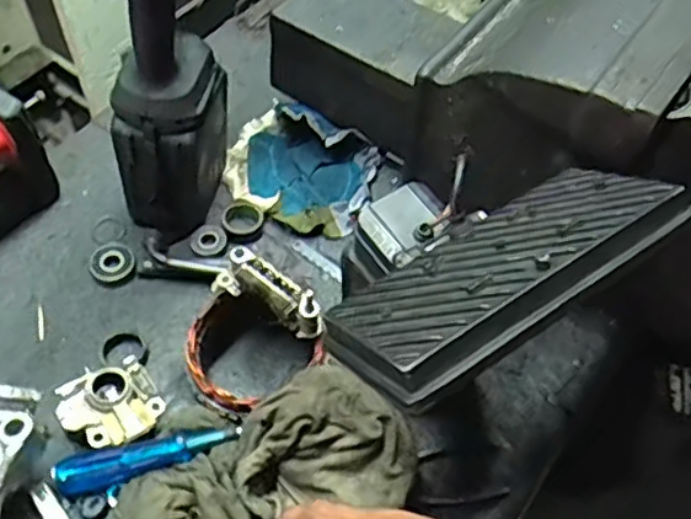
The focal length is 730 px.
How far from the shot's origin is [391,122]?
2.239 ft

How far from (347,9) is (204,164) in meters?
0.20

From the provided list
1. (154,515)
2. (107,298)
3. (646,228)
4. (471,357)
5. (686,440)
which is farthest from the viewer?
(686,440)

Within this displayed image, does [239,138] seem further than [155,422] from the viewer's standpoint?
Yes

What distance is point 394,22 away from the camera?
0.69m

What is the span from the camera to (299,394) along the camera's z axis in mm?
534

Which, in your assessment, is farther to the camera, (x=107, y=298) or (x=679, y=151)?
(x=107, y=298)

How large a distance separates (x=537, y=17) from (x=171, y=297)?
1.319 ft

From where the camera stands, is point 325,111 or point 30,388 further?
point 325,111

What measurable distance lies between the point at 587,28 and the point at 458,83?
0.10 metres

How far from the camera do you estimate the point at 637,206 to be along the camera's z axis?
42.3 centimetres

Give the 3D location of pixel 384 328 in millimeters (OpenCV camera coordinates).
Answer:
(21, 38, 400)

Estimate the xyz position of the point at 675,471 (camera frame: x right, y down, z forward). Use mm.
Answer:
(707, 454, 1565)

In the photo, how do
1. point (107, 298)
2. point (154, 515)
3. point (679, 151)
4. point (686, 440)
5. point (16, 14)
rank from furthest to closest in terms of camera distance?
point (686, 440) > point (16, 14) > point (107, 298) > point (679, 151) > point (154, 515)

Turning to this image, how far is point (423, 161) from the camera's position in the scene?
27.22 inches

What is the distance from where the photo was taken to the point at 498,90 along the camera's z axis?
0.54 m

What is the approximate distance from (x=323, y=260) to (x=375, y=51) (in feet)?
0.67

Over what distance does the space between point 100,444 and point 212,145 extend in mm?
290

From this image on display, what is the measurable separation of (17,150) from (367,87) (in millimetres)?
317

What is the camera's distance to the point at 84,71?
0.94 meters

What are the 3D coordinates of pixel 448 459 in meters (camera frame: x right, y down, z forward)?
(0.085, 0.166, 0.607)

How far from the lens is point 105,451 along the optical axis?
0.56 metres

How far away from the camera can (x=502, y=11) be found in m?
0.65
